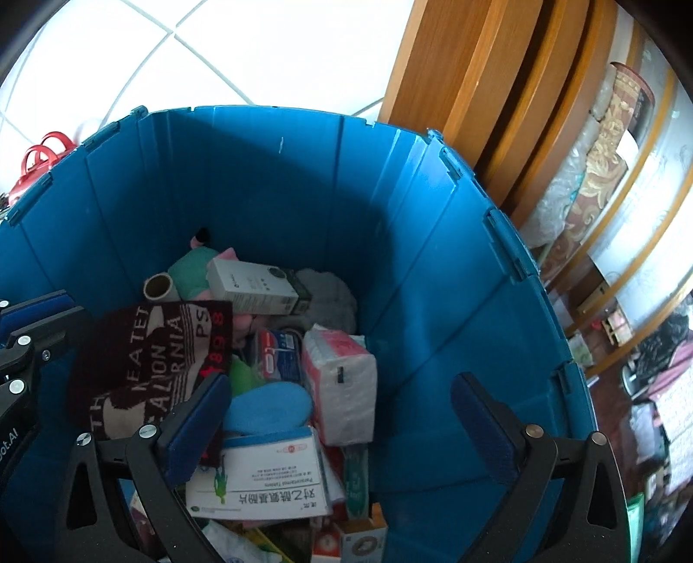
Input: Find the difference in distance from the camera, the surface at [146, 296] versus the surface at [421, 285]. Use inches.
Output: Approximately 1.7 inches.
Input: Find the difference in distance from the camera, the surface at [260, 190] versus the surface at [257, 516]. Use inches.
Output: Approximately 7.9 inches.
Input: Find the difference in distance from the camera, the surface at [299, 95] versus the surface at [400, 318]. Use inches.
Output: Approximately 5.9 inches.
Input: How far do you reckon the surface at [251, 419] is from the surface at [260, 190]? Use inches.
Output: Approximately 11.2 inches.
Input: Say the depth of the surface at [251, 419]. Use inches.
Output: Approximately 7.5 inches.
